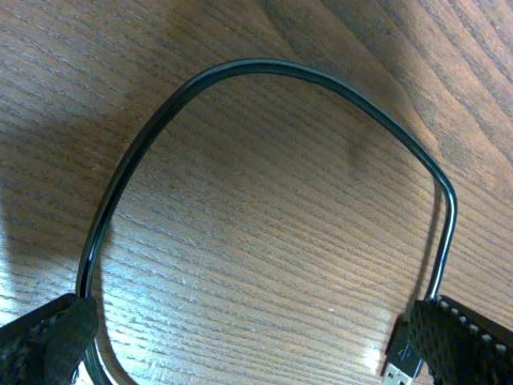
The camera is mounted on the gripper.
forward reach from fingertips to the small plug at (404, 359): 4 centimetres
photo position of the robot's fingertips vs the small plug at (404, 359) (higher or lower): higher
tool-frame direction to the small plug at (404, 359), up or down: down
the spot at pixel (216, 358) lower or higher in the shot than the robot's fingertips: lower
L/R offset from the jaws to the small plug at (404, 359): 7 centimetres to the right
